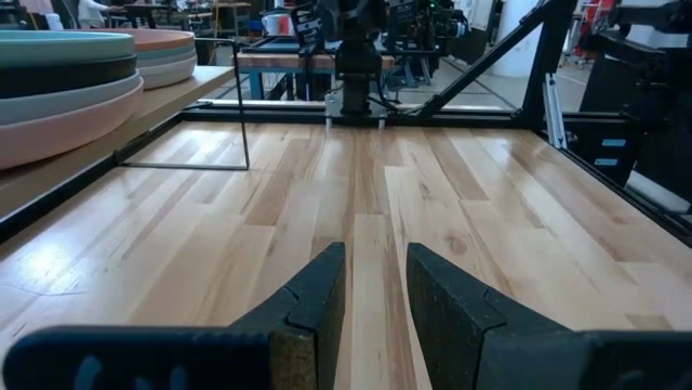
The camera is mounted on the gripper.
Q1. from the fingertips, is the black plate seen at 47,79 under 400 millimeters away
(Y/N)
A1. Y

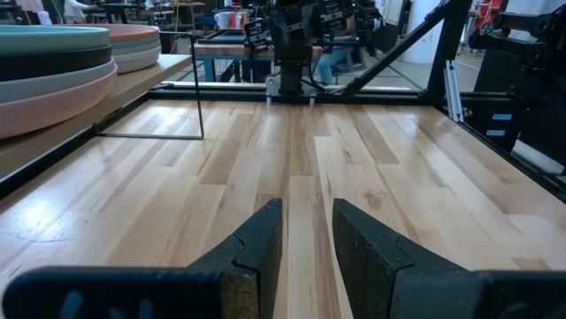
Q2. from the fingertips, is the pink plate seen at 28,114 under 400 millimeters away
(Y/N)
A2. Y

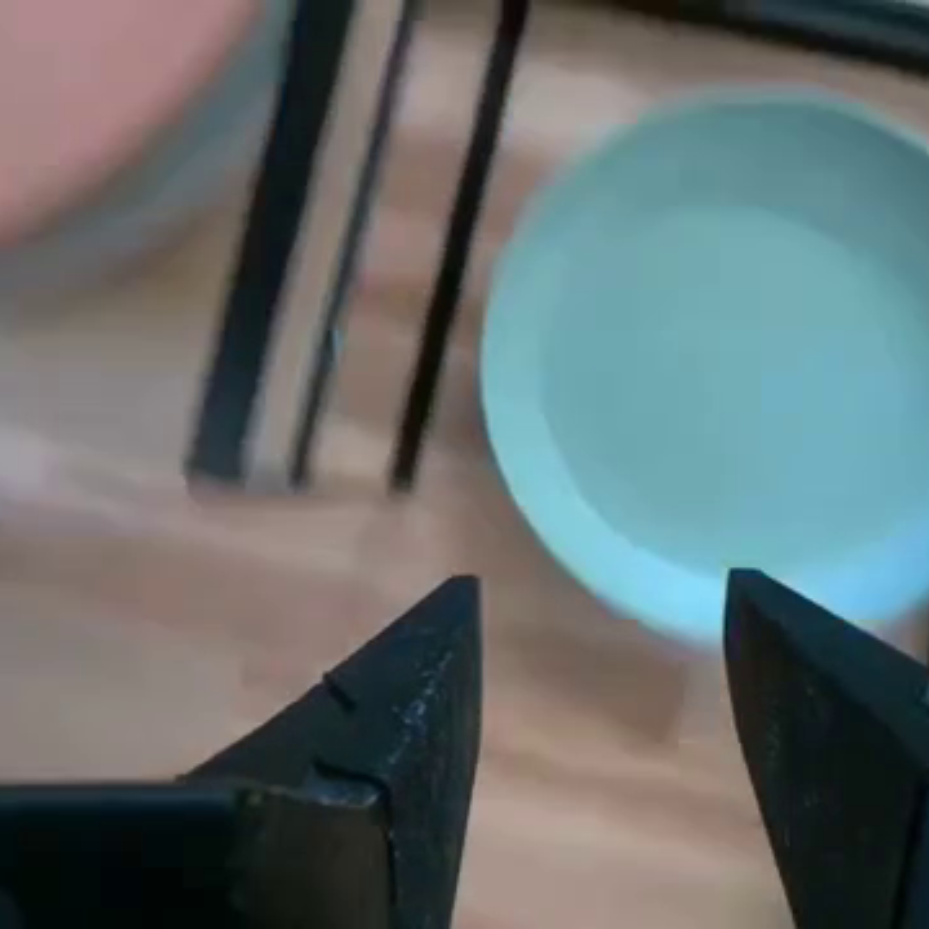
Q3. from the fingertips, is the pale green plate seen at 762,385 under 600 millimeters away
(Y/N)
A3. Y

